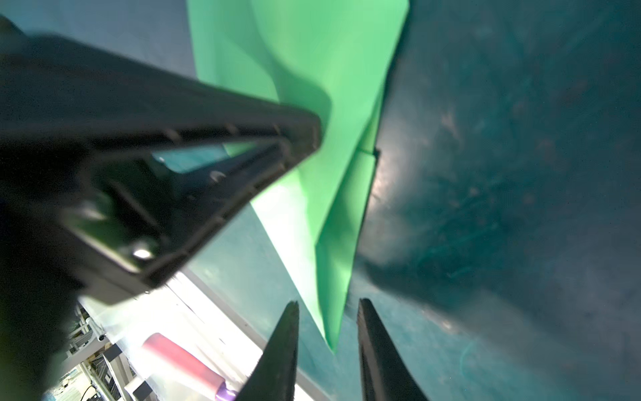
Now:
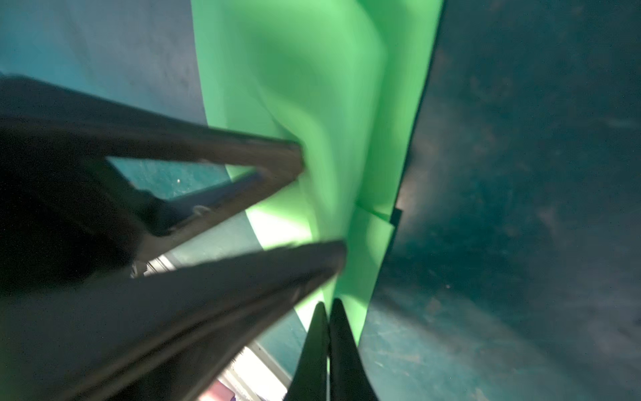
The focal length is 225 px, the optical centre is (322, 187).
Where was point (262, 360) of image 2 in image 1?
[248, 335]
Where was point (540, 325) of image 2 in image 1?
[455, 229]
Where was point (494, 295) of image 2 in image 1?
[419, 209]
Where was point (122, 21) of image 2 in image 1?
[108, 18]
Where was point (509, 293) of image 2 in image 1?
[429, 204]
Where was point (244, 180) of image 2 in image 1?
moved
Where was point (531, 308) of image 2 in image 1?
[446, 214]
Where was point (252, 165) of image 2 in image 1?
moved
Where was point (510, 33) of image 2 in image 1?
out of view
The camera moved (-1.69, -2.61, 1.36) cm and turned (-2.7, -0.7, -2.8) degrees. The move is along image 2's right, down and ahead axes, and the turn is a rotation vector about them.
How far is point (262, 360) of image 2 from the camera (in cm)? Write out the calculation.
Same point in image 1: (248, 335)
Lens distortion: small, but non-square pixels can throw off triangulation
Depth ≈ 18.2 cm
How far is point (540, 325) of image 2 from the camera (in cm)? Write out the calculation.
Same point in image 1: (455, 229)
Lens distortion: small, but non-square pixels can throw off triangulation
Depth ≈ 6.7 cm
